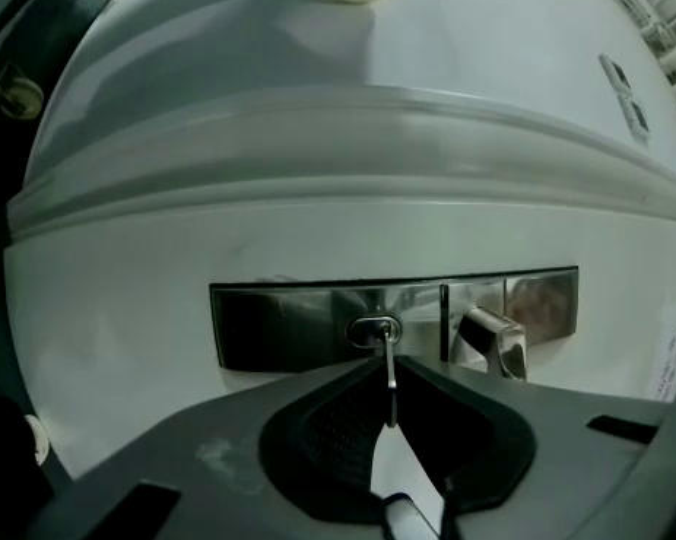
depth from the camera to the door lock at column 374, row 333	14.3 cm
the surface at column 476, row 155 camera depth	14.7 cm
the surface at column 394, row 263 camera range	14.8 cm
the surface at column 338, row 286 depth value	14.7 cm
